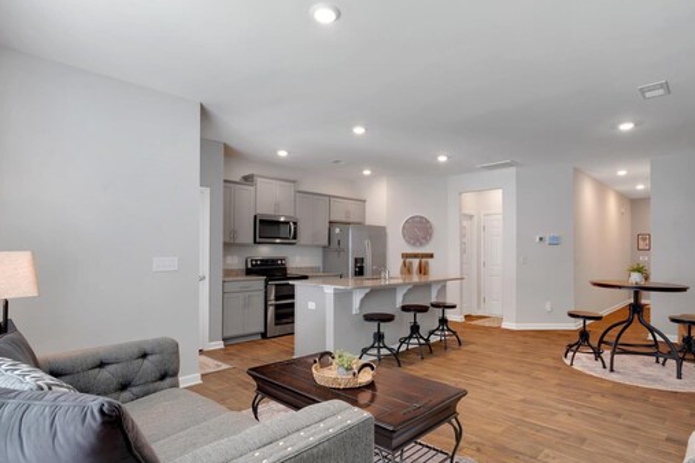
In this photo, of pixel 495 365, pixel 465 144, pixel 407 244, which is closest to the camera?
pixel 495 365

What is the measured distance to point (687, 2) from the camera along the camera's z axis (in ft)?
7.61

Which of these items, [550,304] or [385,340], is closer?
[385,340]

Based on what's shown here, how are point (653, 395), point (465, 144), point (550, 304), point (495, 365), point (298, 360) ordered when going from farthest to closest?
point (550, 304) → point (465, 144) → point (495, 365) → point (653, 395) → point (298, 360)

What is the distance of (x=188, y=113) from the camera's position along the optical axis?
386 centimetres

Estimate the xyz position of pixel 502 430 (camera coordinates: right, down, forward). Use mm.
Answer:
(1105, 1421, 2805)

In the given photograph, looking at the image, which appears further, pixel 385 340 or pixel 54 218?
pixel 385 340

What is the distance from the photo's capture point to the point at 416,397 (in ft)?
6.95

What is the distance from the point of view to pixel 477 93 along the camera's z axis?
3.68 m

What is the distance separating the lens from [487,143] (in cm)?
529

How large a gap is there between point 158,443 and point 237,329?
13.1 feet

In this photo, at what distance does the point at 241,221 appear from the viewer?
608 cm

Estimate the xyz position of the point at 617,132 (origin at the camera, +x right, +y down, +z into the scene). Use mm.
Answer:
(3115, -1136, 4711)

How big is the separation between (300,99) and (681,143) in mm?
4796

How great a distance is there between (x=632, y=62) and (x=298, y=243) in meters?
5.04

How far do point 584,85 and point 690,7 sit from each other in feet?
3.54

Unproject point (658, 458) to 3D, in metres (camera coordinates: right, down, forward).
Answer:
(1.93, 1.40, 2.40)

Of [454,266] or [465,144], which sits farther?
[454,266]

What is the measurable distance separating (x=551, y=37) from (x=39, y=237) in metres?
3.81

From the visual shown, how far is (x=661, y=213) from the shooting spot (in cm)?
570

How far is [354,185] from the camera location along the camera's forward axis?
8.33 m

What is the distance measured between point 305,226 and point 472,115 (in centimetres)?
358

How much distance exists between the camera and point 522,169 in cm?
671
